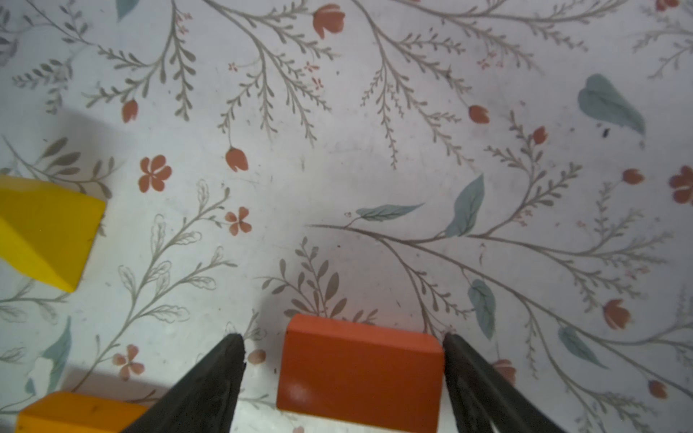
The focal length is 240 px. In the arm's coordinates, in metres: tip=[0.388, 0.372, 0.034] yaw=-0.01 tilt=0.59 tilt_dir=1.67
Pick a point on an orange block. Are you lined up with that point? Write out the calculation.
Orange block: at (359, 373)
Where the gripper would land: (341, 349)
Error right in the image ≈ 0.006 m
Error up in the image ≈ -0.007 m
Image right, in the arm's axes = (cos(yaw), sin(yaw)) = (cos(-0.01), sin(-0.01)) = (1.000, -0.010)
Image up, in the arm's axes = (-sin(yaw), cos(yaw)) = (0.010, 1.000)
Move = error right × image right + error up × image up = 0.006 × (1.000, -0.010) + (-0.007) × (0.010, 1.000) = (0.006, -0.007) m
Goal = tip + move = (0.388, 0.372) + (0.006, -0.007) = (0.394, 0.365) m
Length of the move = √(0.006² + (-0.007)²) = 0.009 m
Lined up (within 0.02 m)? 0.009 < 0.02, so yes
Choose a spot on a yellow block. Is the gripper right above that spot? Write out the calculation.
Yellow block: at (66, 412)
Where the gripper would land: (341, 349)
Error right in the image ≈ -0.113 m
Error up in the image ≈ -0.025 m
Image right, in the arm's axes = (cos(yaw), sin(yaw)) = (cos(-0.01), sin(-0.01)) = (1.000, -0.010)
Image up, in the arm's axes = (-sin(yaw), cos(yaw)) = (0.010, 1.000)
Move = error right × image right + error up × image up = -0.113 × (1.000, -0.010) + (-0.025) × (0.010, 1.000) = (-0.113, -0.024) m
Goal = tip + move = (0.388, 0.372) + (-0.113, -0.024) = (0.275, 0.348) m
Length of the move = √((-0.113)² + (-0.024)²) = 0.116 m
Lined up (within 0.02 m)? 0.116 ≥ 0.02, so no
